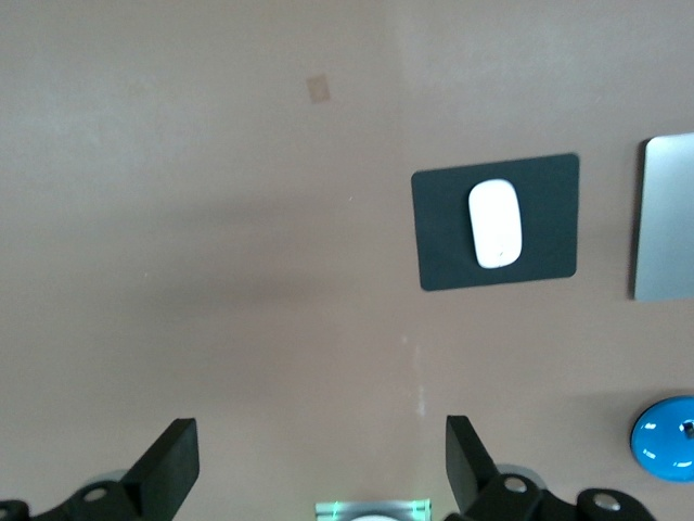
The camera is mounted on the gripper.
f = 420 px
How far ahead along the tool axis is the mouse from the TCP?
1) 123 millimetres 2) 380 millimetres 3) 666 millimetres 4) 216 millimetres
2
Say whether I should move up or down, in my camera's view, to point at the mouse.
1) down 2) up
2
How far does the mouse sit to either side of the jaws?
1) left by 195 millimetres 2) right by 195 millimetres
2
